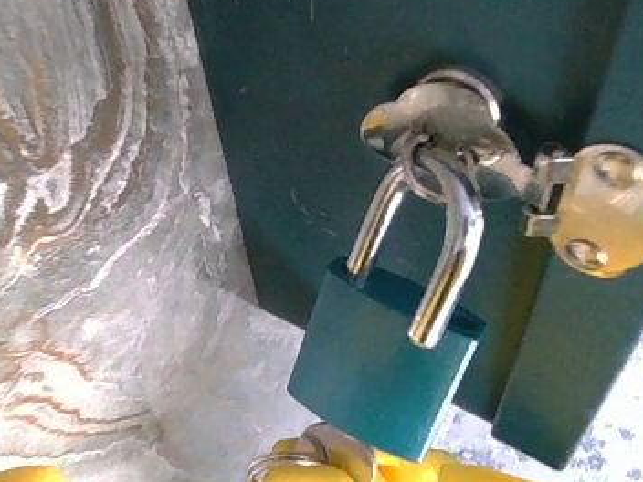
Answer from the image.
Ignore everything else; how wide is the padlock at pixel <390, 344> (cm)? 2.4 centimetres.
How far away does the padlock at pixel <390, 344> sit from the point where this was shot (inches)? 4.1 inches.
